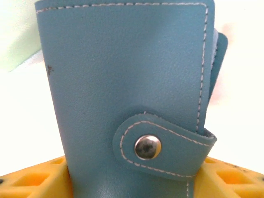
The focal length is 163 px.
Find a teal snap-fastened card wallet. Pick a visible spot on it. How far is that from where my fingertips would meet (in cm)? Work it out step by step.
Where the fingertips would meet: at (133, 162), depth: about 9.3 cm
Teal snap-fastened card wallet: at (123, 82), depth: about 5.6 cm
Ahead = object depth - fingertip depth = 5.6 - 9.3 = -3.7 cm
Right of the fingertips: about -0.3 cm
Down from the fingertips: about -4.1 cm
Total distance = sqrt(ahead^2 + right^2 + down^2) = sqrt((-3.7)^2 + (-0.3)^2 + (-4.1)^2) = 5.5 cm
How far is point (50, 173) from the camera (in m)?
0.068
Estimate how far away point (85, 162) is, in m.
0.065
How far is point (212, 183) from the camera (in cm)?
6.2
